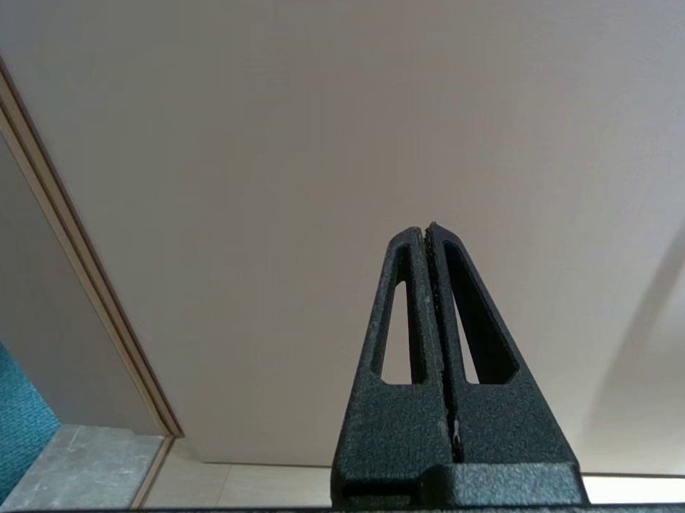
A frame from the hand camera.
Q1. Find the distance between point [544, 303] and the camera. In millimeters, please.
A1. It's 597 millimeters away.

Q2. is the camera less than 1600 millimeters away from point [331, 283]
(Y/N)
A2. Y

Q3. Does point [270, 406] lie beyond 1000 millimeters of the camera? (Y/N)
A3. N

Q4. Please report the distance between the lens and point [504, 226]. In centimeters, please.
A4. The depth is 54.1 centimeters.

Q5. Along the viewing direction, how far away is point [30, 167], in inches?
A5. 25.2 inches from the camera.

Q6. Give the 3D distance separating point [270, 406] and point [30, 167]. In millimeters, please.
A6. ~498 millimeters

